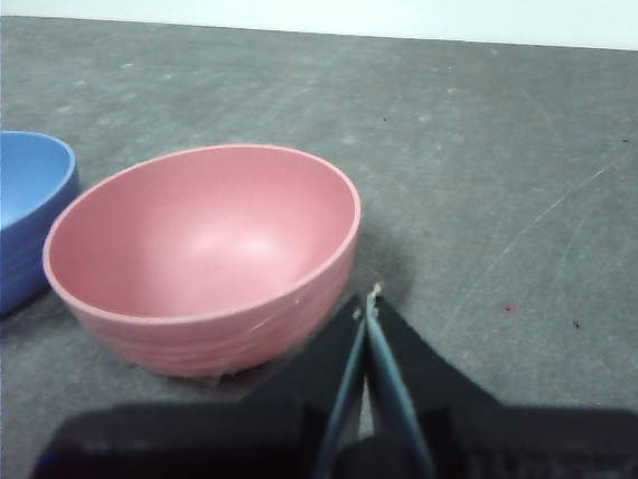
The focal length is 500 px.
how wide would u say the red bowl at pixel (205, 257) is
Give it in mm. -> 136 mm.
